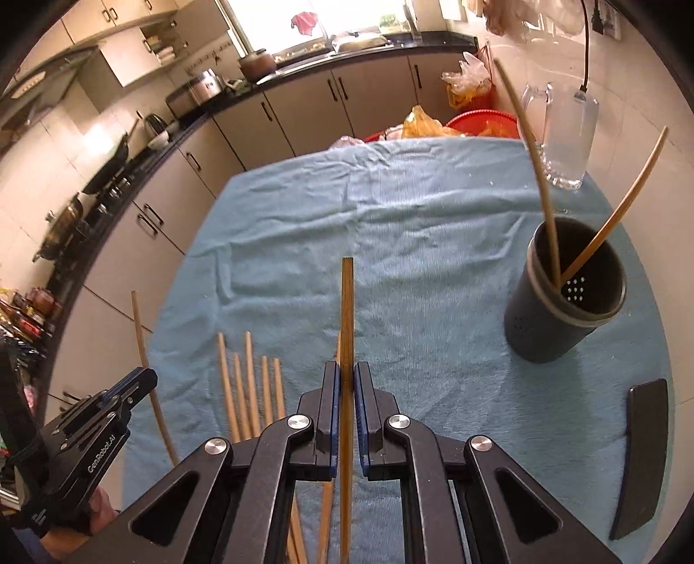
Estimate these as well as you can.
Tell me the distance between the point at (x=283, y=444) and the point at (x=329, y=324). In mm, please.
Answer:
197 millimetres.
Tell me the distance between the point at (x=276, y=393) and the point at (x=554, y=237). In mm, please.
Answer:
268 millimetres.
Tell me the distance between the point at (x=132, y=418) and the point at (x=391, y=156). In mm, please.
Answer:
570 millimetres.
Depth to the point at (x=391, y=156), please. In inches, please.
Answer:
15.2 inches.
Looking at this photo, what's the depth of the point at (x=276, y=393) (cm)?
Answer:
23.9 centimetres.
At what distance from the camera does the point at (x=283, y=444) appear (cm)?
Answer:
6.8 centimetres.
